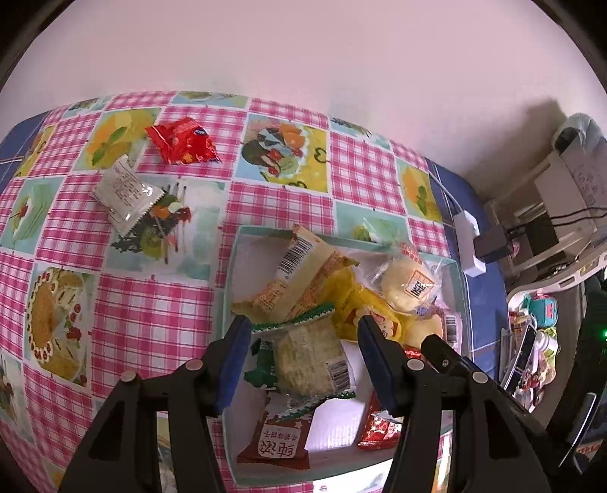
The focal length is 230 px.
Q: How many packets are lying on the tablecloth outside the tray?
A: Two packets are lying on the tablecloth outside the tray.
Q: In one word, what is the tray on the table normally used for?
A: Holding
Q: please estimate depth for the brown sachet @ (283, 441)
Measure in cm. A rough figure will do.
A: 15
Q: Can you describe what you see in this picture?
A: Two black gripper arms reach over a tray of assorted snack packets on a table with a pink checked, food-patterned cloth, with a couple more packets lying to the left.
